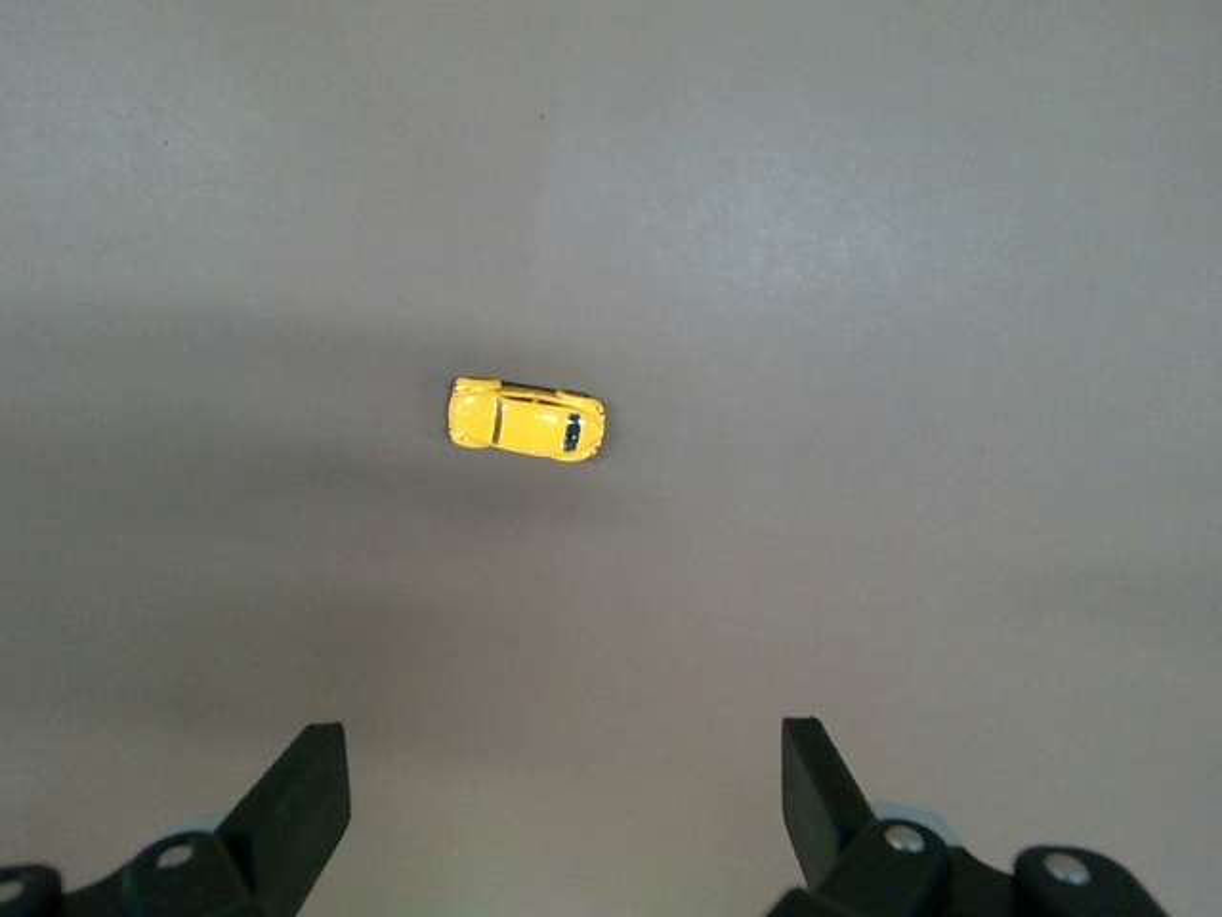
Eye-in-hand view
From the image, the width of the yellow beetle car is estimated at 4 cm.
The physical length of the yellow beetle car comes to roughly 11 cm.
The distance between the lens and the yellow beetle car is 48 cm.
